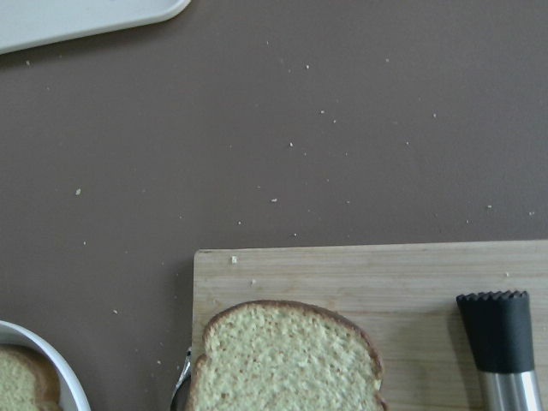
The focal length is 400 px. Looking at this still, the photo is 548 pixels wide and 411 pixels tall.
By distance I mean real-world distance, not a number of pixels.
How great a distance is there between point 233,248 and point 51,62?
23.9 cm

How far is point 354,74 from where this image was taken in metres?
0.271

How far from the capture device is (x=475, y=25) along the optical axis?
0.256 meters

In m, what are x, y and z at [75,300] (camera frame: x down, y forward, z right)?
(0.072, 0.297, -0.150)

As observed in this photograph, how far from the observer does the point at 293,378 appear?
21.4 centimetres

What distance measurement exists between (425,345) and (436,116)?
0.139 meters

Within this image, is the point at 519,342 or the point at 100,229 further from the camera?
the point at 100,229

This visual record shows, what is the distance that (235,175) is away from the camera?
0.281 m

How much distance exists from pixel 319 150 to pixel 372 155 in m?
0.035

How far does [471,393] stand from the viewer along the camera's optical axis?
0.207 meters

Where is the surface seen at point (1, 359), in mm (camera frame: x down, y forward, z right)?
(110, 279, -194)

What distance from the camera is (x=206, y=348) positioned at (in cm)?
22.7

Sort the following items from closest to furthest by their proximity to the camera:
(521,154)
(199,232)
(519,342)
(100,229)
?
(519,342) → (521,154) → (199,232) → (100,229)

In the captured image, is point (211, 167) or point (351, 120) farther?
point (211, 167)

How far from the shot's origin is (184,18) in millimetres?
316

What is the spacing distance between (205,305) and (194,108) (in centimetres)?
14.6

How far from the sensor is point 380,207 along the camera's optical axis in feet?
0.824

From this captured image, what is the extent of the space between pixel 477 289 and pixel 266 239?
0.422ft

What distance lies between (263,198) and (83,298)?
0.512ft

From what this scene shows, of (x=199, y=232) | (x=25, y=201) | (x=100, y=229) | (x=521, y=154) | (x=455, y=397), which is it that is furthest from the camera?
(x=25, y=201)

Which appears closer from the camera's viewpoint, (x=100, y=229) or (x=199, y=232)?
(x=199, y=232)

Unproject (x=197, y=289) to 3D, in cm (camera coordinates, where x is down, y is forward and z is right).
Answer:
(5.5, 25.5, -5.0)

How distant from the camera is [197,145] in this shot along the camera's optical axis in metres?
0.293
